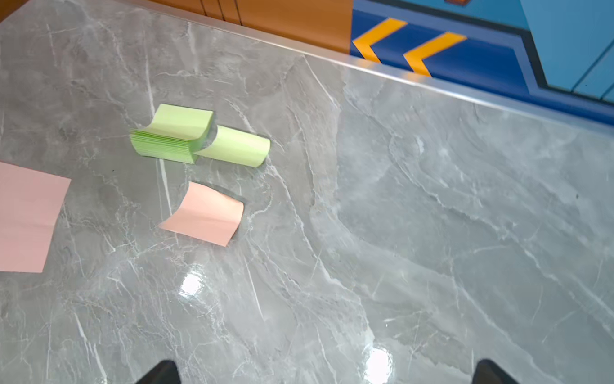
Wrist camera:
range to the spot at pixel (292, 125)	42.0 cm.
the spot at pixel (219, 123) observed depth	43.0 cm.
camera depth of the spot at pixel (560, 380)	26.1 cm.
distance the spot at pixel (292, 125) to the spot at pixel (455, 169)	22.1 cm.
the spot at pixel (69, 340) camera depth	31.1 cm.
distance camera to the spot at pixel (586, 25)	34.0 cm.
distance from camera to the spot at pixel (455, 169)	37.2 cm.
